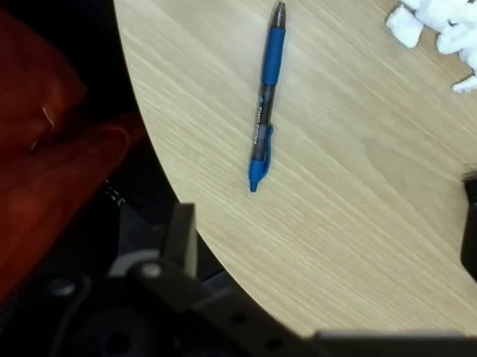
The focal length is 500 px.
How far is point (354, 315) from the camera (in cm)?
46.0
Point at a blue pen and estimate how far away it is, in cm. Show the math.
Pixel: (259, 167)
Opposite edges: (256, 188), (281, 2)
Apparent size = sqrt((281 - 256)^2 + (188 - 2)^2) = 188 px
Real size ≈ 13.6 cm
Depth = focal length * real size / apparent size = 500 * 13.6 / 188 = 36.2 cm
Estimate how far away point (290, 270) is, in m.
0.43
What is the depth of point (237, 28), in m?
0.33
